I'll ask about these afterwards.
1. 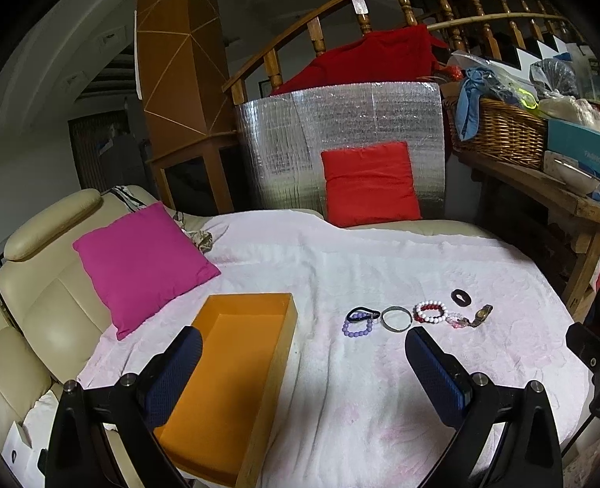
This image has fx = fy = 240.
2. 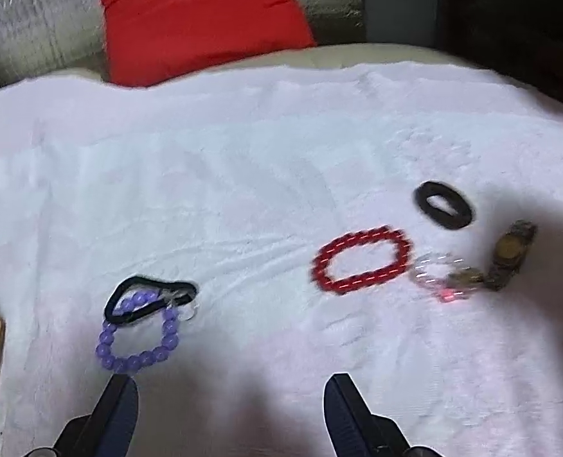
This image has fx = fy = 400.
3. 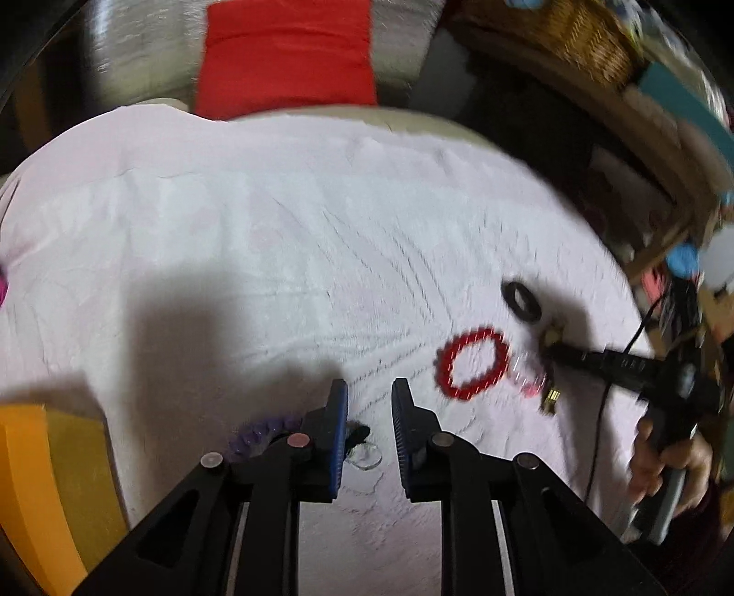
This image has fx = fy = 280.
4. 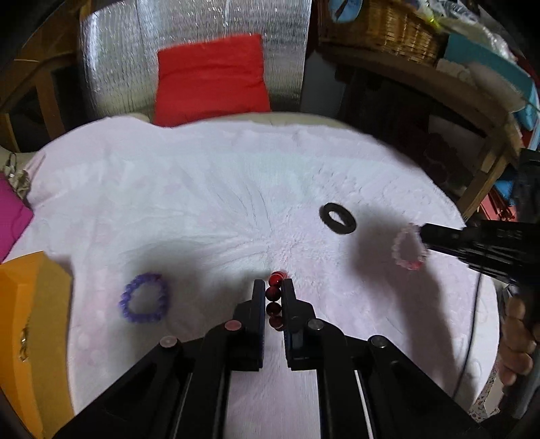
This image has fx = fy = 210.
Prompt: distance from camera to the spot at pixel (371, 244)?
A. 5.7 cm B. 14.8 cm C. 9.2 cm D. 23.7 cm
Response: D.

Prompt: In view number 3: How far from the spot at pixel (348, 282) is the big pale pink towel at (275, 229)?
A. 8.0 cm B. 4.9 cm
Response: A.

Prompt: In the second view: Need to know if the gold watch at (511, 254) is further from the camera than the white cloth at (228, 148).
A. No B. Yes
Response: A.

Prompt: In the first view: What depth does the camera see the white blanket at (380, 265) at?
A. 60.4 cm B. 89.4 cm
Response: A.

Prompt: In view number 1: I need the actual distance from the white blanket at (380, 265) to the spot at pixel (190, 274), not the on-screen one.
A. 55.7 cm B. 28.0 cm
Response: A.

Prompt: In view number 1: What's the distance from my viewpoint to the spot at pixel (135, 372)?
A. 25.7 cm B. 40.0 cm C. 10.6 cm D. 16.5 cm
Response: B.

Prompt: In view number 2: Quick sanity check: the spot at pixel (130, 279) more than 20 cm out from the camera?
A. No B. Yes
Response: B.

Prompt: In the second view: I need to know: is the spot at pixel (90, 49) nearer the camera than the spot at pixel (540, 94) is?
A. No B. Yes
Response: A.

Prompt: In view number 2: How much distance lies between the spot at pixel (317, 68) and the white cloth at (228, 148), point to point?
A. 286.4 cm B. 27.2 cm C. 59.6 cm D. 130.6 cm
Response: B.

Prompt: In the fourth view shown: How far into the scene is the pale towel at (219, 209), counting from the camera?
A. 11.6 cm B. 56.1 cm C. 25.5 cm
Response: C.

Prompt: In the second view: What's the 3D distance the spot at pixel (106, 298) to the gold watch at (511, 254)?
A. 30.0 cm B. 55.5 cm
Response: A.

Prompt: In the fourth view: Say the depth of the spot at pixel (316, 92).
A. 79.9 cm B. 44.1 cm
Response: A.

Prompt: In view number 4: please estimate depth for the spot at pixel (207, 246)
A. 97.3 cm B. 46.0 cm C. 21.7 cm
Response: C.

